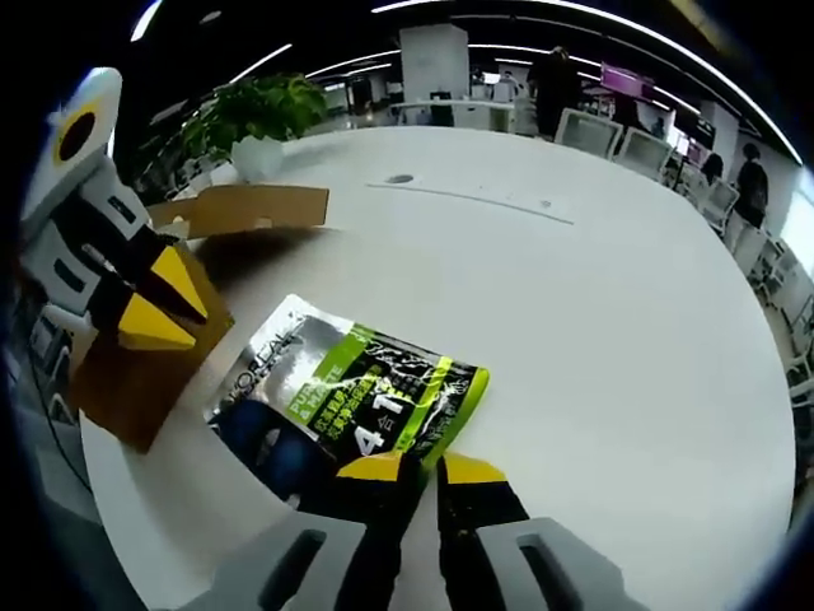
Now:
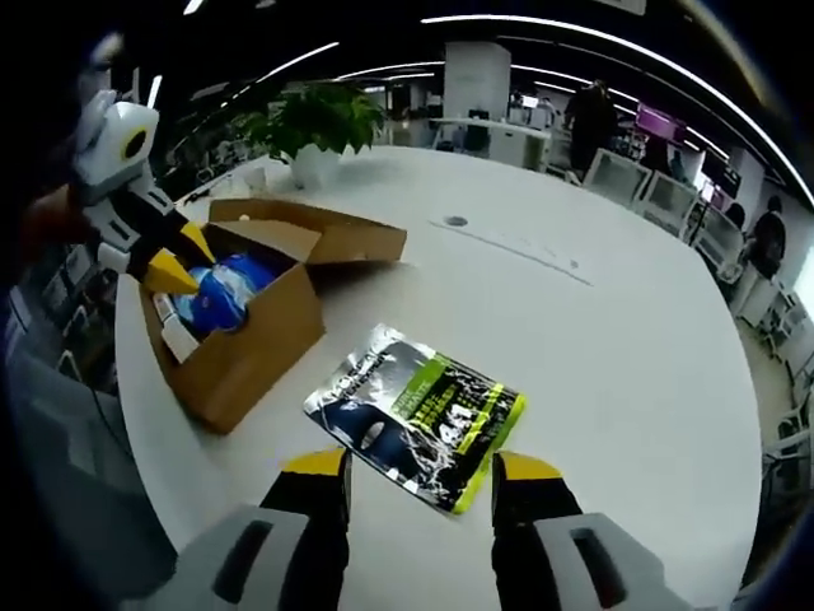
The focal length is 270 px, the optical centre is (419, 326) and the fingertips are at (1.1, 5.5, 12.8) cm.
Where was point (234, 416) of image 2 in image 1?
[147, 434]
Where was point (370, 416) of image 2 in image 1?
[266, 421]
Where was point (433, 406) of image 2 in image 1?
[345, 401]
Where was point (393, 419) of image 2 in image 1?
[291, 423]
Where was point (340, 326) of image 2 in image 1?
[250, 312]
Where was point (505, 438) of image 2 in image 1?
[459, 431]
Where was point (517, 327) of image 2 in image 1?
[472, 278]
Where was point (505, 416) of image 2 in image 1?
[457, 406]
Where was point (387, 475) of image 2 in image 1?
[286, 501]
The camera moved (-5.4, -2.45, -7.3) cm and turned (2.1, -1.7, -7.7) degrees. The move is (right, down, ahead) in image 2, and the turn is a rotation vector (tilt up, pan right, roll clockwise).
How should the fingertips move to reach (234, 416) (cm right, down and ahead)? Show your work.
In image 1: (147, 434)
Lens distortion: too large to triangulate
Estimated depth: about 19.3 cm
Right of the camera: about -16.7 cm
Down from the camera: about 8.2 cm
Offset = (right, down, depth) - fingertips = (-16.7, 8.2, 19.3) - (1.1, 5.5, 12.8) = (-17.8, 2.7, 6.5) cm
Between the fingers? no
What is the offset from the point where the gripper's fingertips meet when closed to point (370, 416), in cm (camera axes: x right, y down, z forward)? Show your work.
In image 1: (266, 421)
Lens distortion: too large to triangulate
Estimated depth: about 20.8 cm
Right of the camera: about -3.9 cm
Down from the camera: about 7.4 cm
Offset = (right, down, depth) - fingertips = (-3.9, 7.4, 20.8) - (1.1, 5.5, 12.8) = (-5.0, 1.9, 8.0) cm
Between the fingers? no
